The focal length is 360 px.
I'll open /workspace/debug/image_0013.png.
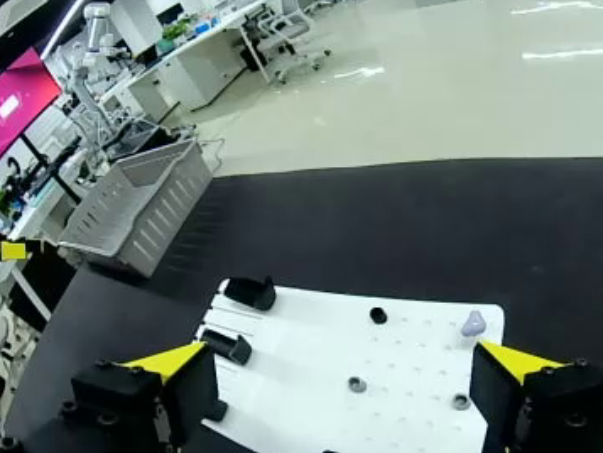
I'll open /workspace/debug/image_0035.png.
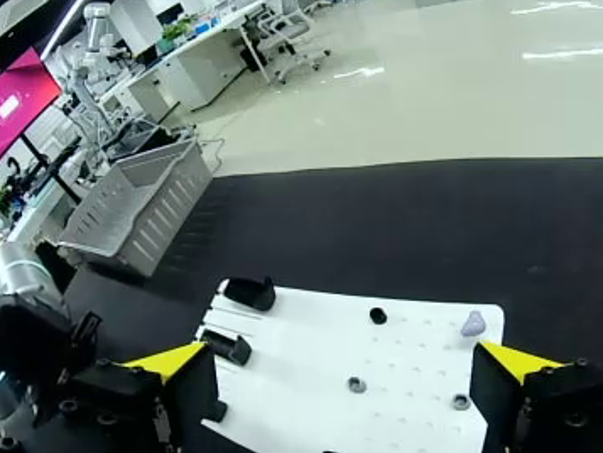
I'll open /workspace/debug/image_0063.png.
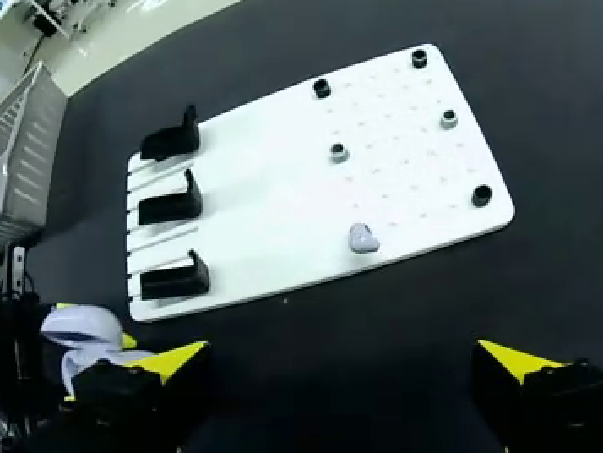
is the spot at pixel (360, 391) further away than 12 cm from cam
Yep.
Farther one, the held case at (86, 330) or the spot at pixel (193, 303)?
The spot at pixel (193, 303).
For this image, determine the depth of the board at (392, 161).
~23.1 cm.
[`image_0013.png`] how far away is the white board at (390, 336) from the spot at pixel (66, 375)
~52.5 cm.
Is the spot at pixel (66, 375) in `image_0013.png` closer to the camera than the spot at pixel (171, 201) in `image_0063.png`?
Nope.
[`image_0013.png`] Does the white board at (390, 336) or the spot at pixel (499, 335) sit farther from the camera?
The white board at (390, 336).
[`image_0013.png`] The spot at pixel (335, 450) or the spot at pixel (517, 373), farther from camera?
The spot at pixel (335, 450).
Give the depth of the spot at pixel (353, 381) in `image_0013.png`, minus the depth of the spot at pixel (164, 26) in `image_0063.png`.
-153.4 cm.
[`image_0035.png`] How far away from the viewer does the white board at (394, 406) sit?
~22.7 cm.
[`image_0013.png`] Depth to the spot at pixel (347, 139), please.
~199.3 cm.
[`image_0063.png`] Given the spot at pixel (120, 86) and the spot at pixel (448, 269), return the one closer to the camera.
The spot at pixel (448, 269).
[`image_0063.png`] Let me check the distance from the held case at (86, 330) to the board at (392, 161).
~20.3 cm.
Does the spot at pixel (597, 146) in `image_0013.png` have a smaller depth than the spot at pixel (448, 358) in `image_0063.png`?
Nope.
